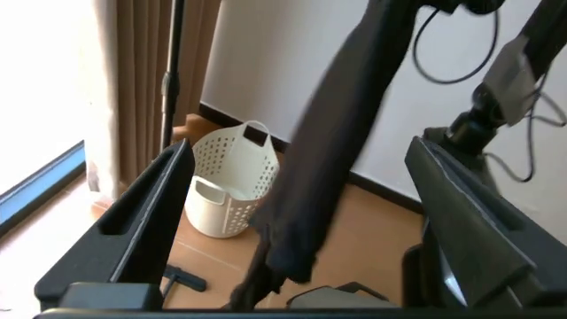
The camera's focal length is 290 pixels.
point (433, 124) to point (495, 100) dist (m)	0.97
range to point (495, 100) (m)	0.58
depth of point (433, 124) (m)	1.48
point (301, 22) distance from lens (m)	1.35
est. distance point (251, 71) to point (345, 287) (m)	1.16
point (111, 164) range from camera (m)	1.03
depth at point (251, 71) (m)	1.58
